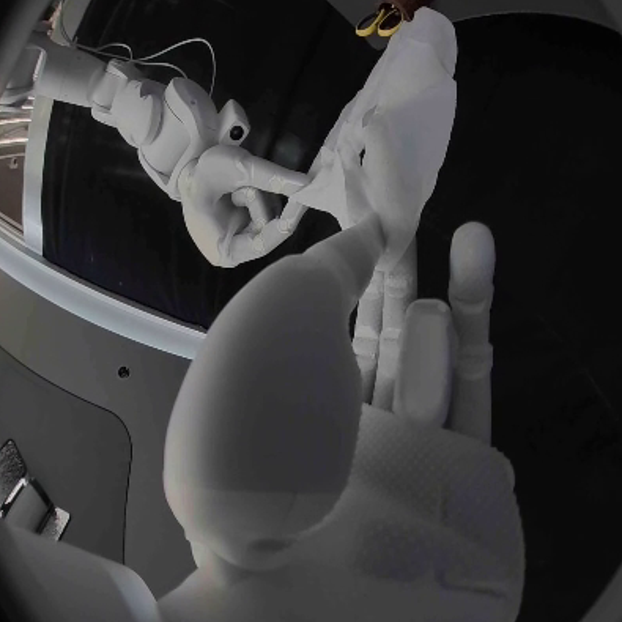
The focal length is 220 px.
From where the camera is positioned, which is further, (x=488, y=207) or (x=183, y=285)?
(x=183, y=285)

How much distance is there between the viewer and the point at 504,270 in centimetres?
38.3

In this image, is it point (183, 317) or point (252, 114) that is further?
point (183, 317)

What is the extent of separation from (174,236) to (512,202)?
1.51m

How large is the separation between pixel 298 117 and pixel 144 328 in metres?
1.37

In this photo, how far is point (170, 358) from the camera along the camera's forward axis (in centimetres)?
117.4

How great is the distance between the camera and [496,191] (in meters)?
0.40

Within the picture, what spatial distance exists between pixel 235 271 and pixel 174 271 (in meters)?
0.40

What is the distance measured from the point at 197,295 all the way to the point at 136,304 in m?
0.46

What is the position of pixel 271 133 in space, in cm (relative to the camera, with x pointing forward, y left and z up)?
(97.3, 21.9, 74.4)

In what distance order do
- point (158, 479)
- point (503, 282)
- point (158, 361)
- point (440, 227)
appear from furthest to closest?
point (158, 361)
point (158, 479)
point (440, 227)
point (503, 282)

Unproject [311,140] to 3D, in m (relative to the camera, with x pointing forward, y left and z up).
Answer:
(1.034, 0.011, 0.744)

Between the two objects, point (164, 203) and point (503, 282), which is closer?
point (503, 282)

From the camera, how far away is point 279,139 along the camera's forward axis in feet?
3.28

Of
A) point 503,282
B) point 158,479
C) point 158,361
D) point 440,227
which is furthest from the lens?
point 158,361

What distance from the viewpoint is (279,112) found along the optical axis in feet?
3.02

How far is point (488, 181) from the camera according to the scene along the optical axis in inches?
16.24

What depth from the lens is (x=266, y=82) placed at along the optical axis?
82.3cm

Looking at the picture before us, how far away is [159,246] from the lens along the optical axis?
109.5 centimetres

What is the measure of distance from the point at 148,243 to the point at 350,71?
4.505 feet

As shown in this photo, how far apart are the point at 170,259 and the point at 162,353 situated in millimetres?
466

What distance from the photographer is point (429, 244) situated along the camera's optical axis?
59.2 cm

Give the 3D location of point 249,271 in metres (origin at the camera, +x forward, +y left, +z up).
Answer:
(1.333, 0.392, 0.199)
